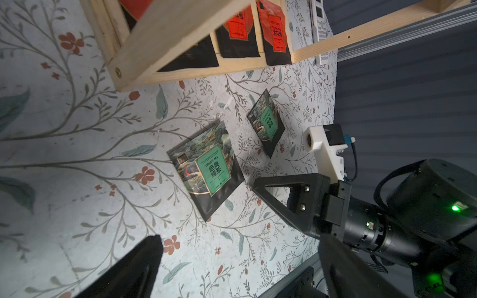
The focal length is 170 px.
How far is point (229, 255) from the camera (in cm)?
23.4
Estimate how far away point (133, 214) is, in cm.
14.6
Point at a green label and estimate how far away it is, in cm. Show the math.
Pixel: (211, 163)
Edges: (206, 152), (222, 186)
Apparent size = sqrt((222 - 206)^2 + (186 - 152)^2) = 38 px
True size ≈ 4.8 cm
Depth = focal length * true size / apparent size = 170 * 4.8 / 38 = 21.5 cm
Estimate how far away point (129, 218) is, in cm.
14.3
